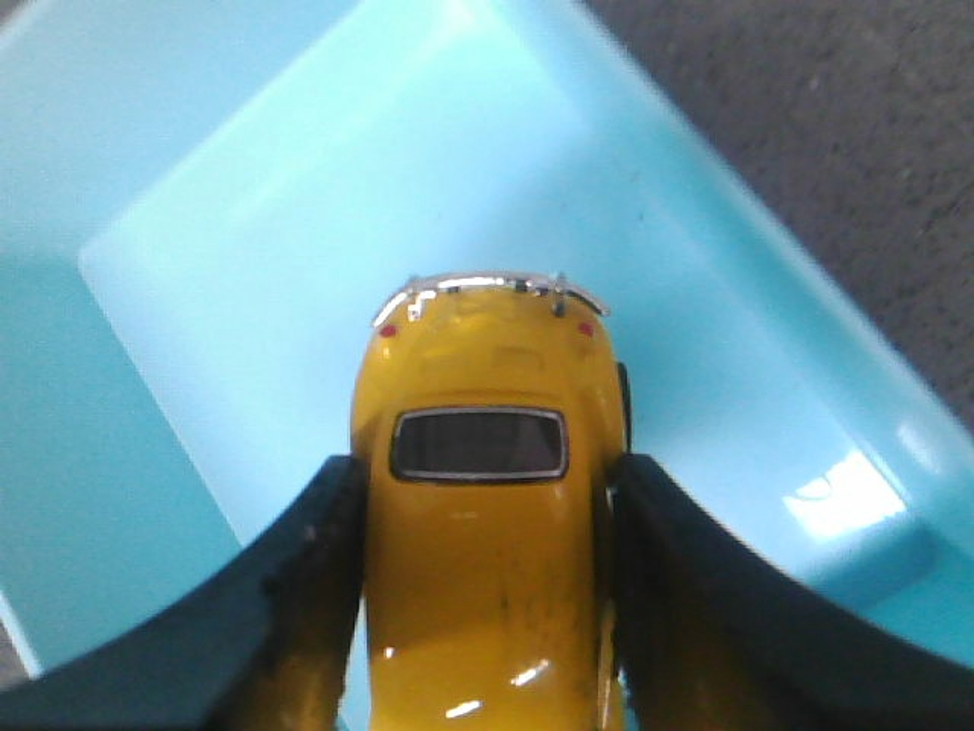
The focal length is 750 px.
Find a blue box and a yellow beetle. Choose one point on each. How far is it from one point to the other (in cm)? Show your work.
Blue box: at (230, 198), depth ≈ 31.4 cm
Yellow beetle: at (480, 535), depth ≈ 10.1 cm
Gap in the image plane ≈ 13.5 cm
Depth gap = 31.4 - 10.1 = 21.3 cm
Total distance = sqrt(gap in the image plane^2 + depth gap^2) = sqrt(13.5^2 + 21.3^2) = 25.2 cm
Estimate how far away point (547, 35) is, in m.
0.263
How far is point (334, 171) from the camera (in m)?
0.302
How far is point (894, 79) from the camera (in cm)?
25.0
